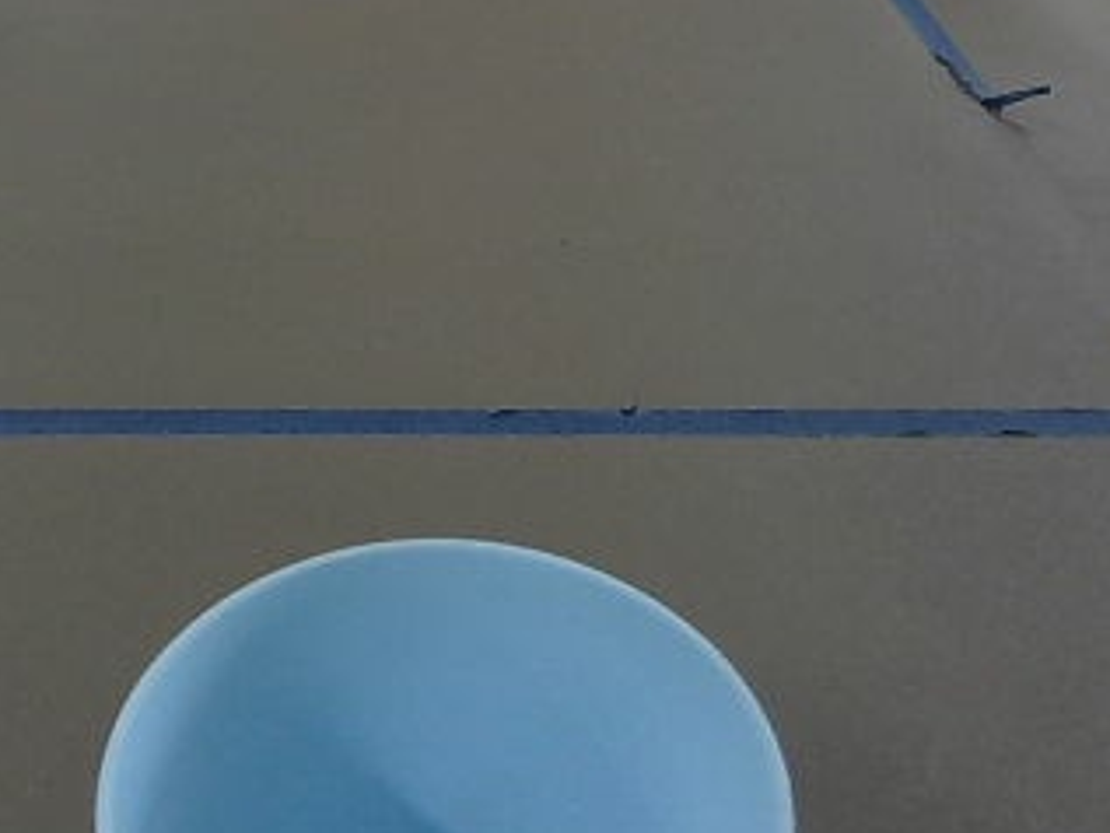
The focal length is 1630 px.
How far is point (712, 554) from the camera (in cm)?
34.1
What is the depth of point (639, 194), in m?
0.475
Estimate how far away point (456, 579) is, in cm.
21.2
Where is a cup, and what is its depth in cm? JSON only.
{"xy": [470, 736], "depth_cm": 22.2}
